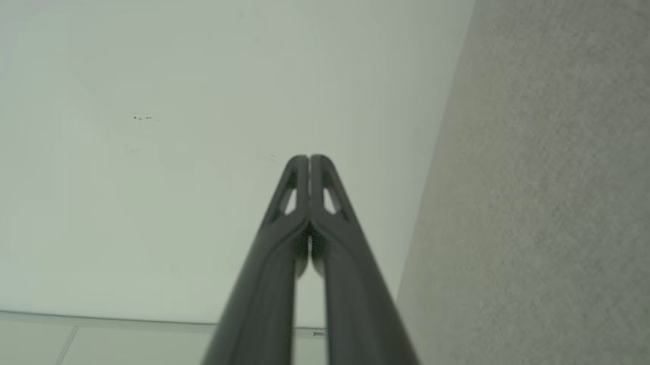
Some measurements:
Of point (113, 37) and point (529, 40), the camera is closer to point (529, 40).
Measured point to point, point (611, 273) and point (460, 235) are 15.7 cm apart.
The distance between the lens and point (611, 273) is 16.9 cm.
